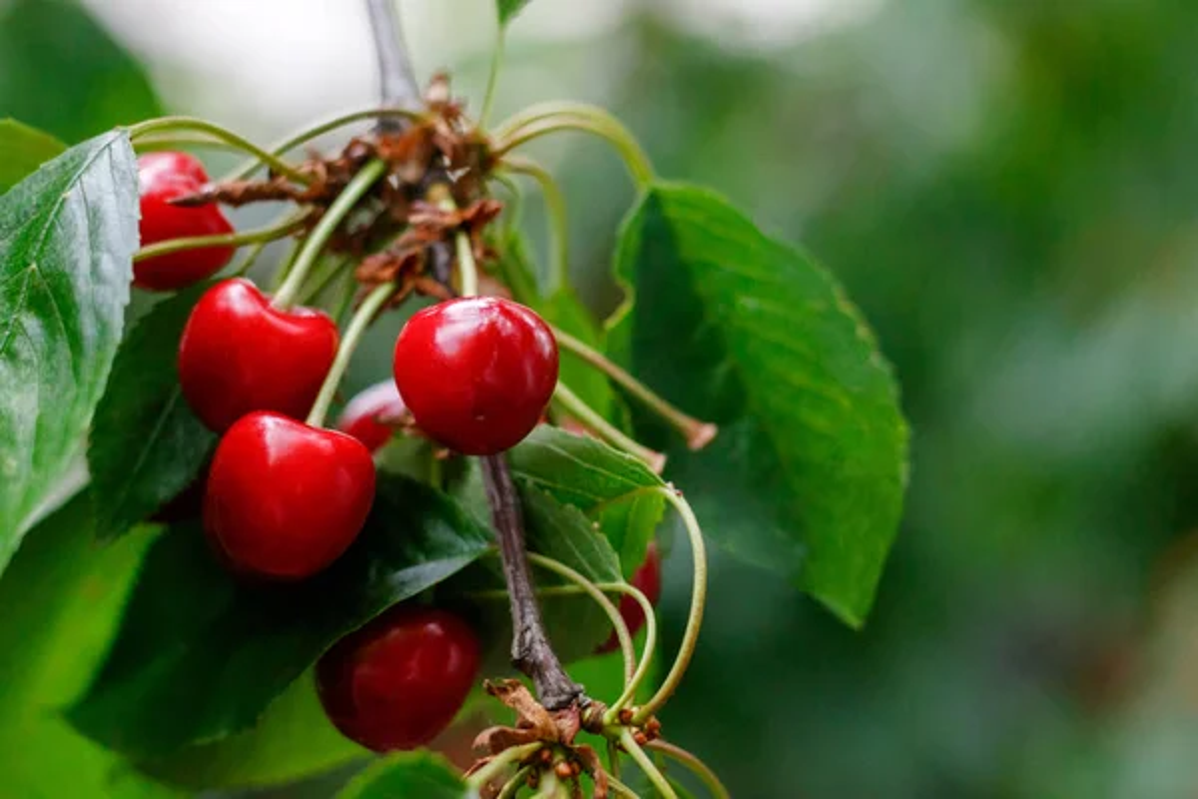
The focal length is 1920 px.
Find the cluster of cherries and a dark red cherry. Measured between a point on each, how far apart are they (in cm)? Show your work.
Cluster of cherries: at (332, 470), depth ≈ 24.4 cm
Dark red cherry: at (286, 496), depth ≈ 23.9 cm
Offset across the image ≈ 0.6 cm
Depth offset = 24.4 - 23.9 = 0.5 cm
Total distance = √(offset across the image² + depth offset²) = √(0.6² + 0.5²) = 0.8 cm
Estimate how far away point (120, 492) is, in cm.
26.3
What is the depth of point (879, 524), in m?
0.303
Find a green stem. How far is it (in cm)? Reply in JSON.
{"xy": [691, 616], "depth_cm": 22.8}
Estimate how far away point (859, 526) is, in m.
0.303
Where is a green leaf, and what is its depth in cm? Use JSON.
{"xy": [769, 392], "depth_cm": 31.2}
